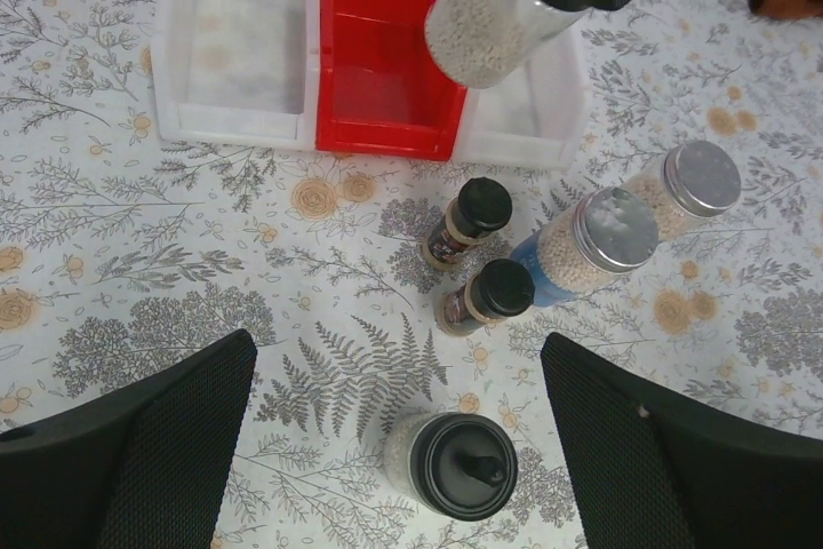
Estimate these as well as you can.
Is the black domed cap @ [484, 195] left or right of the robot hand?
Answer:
right
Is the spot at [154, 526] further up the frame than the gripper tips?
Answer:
no
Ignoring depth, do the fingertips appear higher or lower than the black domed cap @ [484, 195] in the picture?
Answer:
lower
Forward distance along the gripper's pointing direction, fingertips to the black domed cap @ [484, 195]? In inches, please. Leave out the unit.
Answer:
7.5
